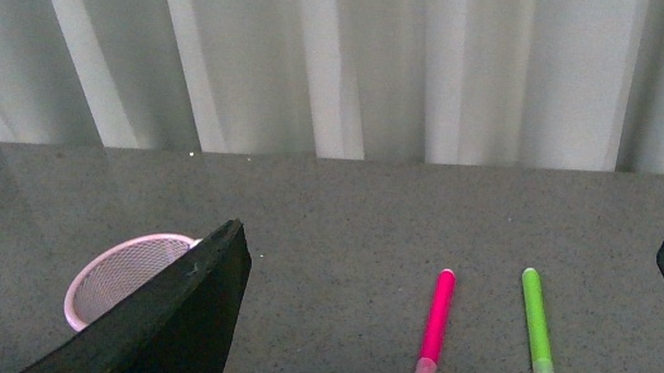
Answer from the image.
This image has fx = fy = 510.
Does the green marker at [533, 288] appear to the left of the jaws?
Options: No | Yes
No
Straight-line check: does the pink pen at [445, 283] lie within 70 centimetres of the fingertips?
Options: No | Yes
Yes
